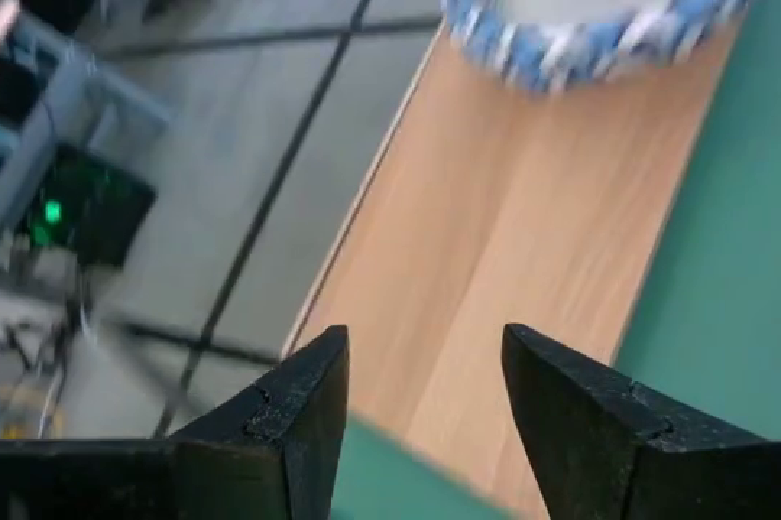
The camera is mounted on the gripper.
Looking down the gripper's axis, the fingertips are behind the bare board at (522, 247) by 0.163m.
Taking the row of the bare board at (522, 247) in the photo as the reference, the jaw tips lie below it.
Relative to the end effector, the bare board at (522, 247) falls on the right.
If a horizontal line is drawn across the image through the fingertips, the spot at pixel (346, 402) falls below it.
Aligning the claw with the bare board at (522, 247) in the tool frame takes 0.071m to the right and 0.029m down.
